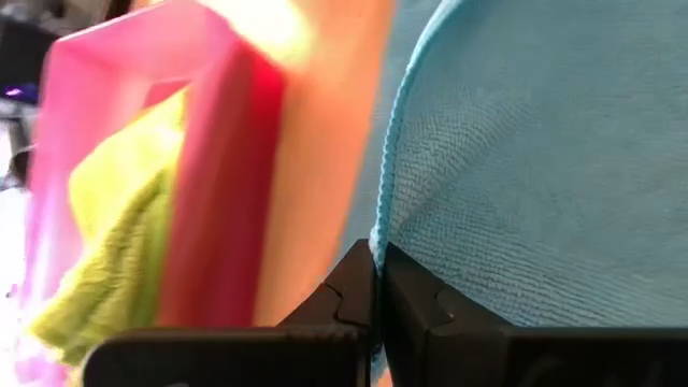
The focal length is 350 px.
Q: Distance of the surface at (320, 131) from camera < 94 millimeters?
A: no
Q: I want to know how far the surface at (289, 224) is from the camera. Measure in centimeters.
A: approx. 21 centimeters
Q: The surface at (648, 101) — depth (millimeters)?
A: approx. 117 millimeters
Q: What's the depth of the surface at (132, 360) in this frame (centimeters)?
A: approx. 3 centimeters
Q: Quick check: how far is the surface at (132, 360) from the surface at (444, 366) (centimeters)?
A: approx. 4 centimeters
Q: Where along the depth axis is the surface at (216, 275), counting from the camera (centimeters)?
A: approx. 18 centimeters
